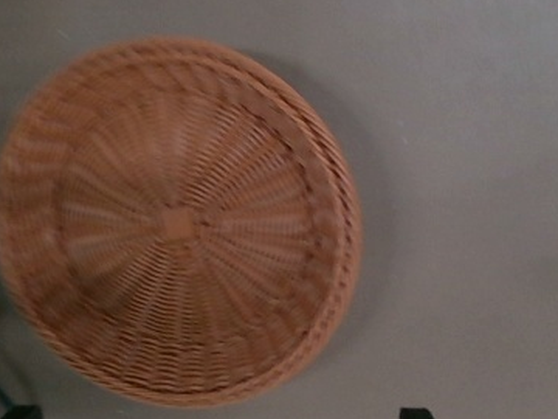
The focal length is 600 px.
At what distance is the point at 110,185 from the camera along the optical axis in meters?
0.504

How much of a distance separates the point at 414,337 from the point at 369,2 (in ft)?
0.919

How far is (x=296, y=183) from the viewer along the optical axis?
0.487 meters

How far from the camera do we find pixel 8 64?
50.4 cm

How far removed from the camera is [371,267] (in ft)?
1.678

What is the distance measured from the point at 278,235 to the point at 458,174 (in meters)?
0.154

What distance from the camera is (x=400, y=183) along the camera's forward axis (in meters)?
0.495

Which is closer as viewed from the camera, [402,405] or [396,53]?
[396,53]

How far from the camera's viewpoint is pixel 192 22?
483 mm

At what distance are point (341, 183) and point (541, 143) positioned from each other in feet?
0.555

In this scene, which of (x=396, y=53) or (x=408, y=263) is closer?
(x=396, y=53)

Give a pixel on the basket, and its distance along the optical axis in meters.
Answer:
(175, 219), 0.505 meters

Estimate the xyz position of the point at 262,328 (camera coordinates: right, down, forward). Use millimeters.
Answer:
(-14, 101, 507)

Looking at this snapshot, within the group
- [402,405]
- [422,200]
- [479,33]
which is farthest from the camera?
[402,405]

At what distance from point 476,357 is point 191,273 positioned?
25.7 cm

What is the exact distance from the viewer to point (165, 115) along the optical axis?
48.6 centimetres

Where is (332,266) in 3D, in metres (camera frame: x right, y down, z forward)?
(0.041, 0.044, 0.462)

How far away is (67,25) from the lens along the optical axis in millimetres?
493
